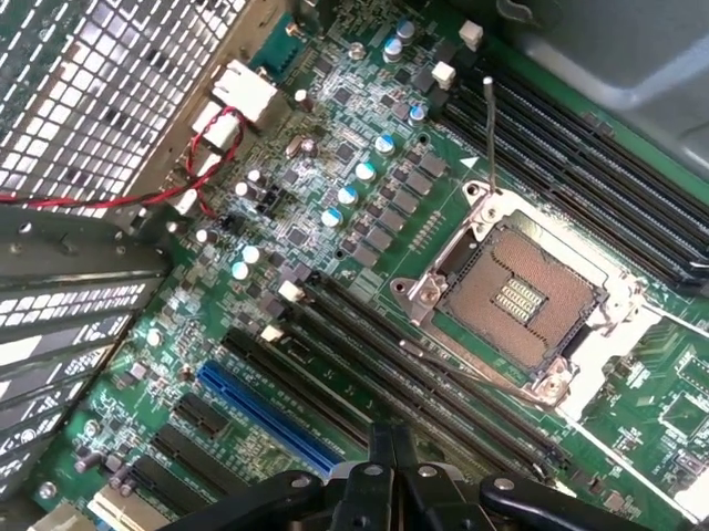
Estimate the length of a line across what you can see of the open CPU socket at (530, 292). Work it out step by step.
True span ~ 6.5 cm
Edge pixels: (491, 346), (575, 233)
Apparent span = sqrt((575 - 491)**2 + (346 - 233)**2) = 141 px
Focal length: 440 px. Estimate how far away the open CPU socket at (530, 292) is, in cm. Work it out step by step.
Depth = focal length * true span / apparent span = 440 * 6.5 / 141 = 20.3 cm
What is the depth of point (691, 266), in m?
0.19
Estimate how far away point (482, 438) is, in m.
0.20
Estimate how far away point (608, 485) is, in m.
0.20
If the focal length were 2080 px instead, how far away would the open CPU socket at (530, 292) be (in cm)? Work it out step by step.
Depth = focal length * true span / apparent span = 2080 * 6.5 / 141 = 95.9 cm
